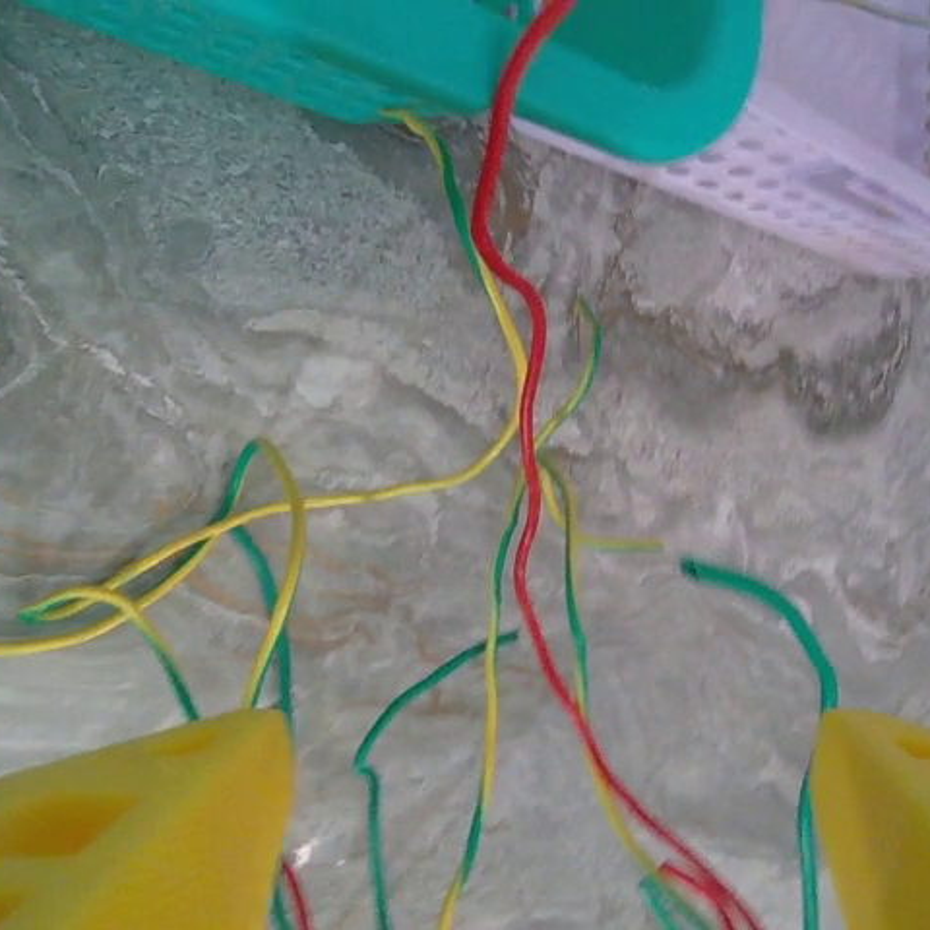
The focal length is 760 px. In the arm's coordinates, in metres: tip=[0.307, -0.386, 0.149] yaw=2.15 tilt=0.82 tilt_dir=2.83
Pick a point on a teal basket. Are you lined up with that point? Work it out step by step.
Teal basket: at (644, 78)
Where the gripper would land if it went straight down: (228, 615)
Offset right in the picture ≈ 0.045 m
Offset up in the picture ≈ 0.111 m
Picture right, in the arm's axes = (cos(yaw), sin(yaw)) = (cos(2.15), sin(2.15)) = (-0.547, 0.837)
Picture up, in the arm's axes = (-sin(yaw), cos(yaw)) = (-0.837, -0.547)
Move = offset right * picture right + offset up * picture up = 0.045 * (-0.547, 0.837) + 0.111 * (-0.837, -0.547) = (-0.118, -0.023) m
Target = tip + move = (0.307, -0.386) + (-0.118, -0.023) = (0.189, -0.409) m
Length of the move = sqrt((-0.118)^2 + (-0.023)^2) = 0.120 m
Lined up (within 0.02 m)? 0.120 >= 0.02, so no
